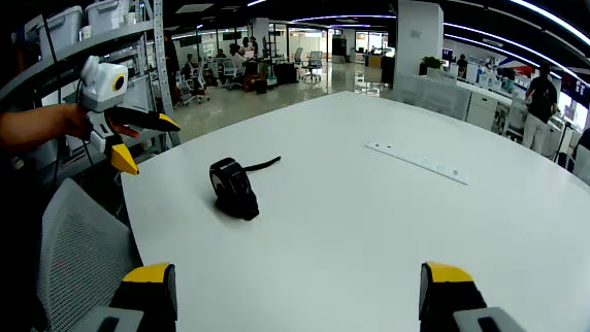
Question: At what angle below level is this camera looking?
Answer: 31°.

